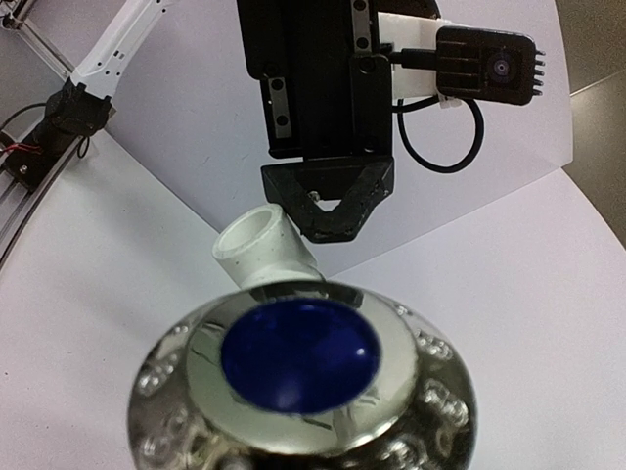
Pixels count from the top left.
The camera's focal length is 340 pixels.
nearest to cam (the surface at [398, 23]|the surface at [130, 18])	The surface at [398, 23].
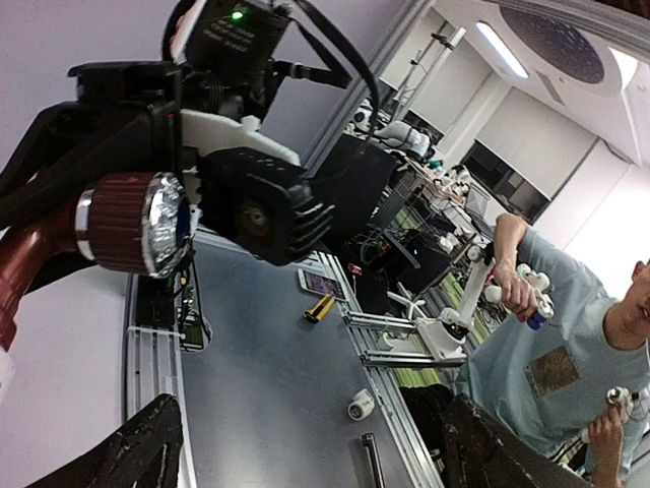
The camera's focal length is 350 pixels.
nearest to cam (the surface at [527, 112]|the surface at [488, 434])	The surface at [488, 434].
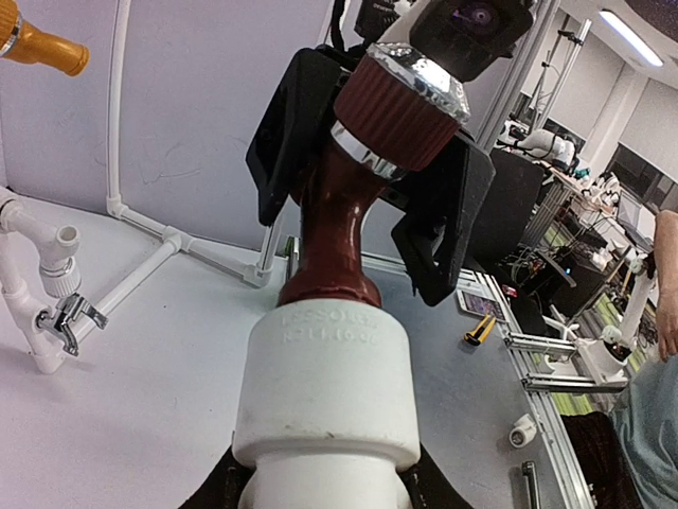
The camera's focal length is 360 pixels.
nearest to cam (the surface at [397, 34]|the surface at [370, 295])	The surface at [370, 295].
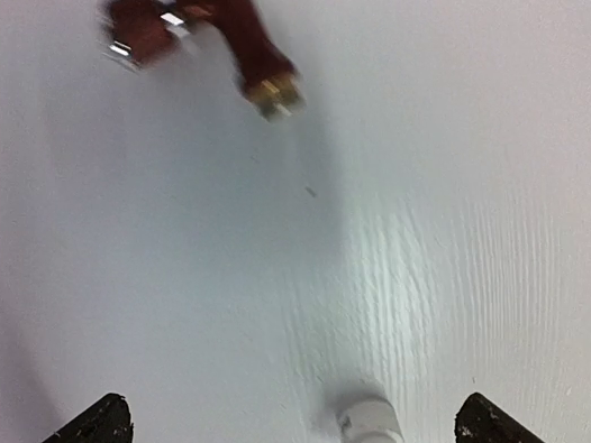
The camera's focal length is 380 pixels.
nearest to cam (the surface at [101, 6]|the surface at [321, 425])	The surface at [101, 6].
